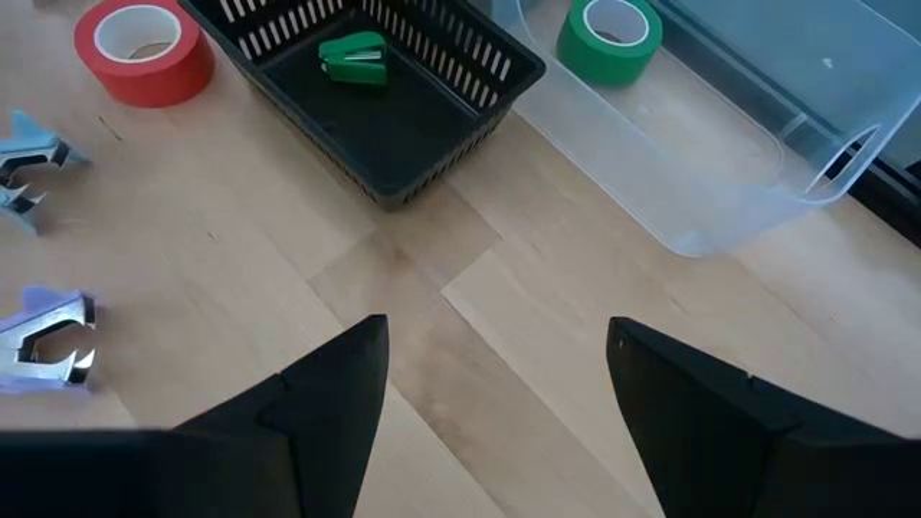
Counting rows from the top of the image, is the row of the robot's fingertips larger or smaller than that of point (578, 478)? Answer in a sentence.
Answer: The row number is smaller for the robot's fingertips.
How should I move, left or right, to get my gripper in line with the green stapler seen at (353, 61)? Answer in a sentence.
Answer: To center on the green stapler seen at (353, 61), the arm must translate left.
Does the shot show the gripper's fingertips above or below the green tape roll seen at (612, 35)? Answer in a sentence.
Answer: In the shot, the gripper's fingertips are below the green tape roll seen at (612, 35).
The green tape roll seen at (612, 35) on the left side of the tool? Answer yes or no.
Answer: No
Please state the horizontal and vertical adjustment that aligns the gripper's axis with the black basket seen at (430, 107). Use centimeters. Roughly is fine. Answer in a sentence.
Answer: The in-plane displacement from the gripper axis to the black basket seen at (430, 107) amounts to 3 centimeters left and 4 centimeters up.
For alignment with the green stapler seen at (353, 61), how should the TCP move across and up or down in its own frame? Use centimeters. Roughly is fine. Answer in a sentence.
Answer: Aligning the claw with the green stapler seen at (353, 61) in the gripper frame takes 7 centimeters left and 7 centimeters up.
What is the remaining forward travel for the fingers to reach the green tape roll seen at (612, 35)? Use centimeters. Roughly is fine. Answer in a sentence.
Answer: Along the gripper's pointing direction, the green tape roll seen at (612, 35) lies ahead of the fingertips by 24 centimeters.
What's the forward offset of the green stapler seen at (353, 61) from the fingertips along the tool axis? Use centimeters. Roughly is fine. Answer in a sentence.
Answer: The green stapler seen at (353, 61) lies ahead of the gripper tips, along the gripper axis, by 20 centimeters.
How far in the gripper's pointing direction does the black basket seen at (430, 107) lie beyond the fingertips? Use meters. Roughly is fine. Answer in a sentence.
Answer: The gripper's remaining advance to be level with the black basket seen at (430, 107) is 0.20 meters.
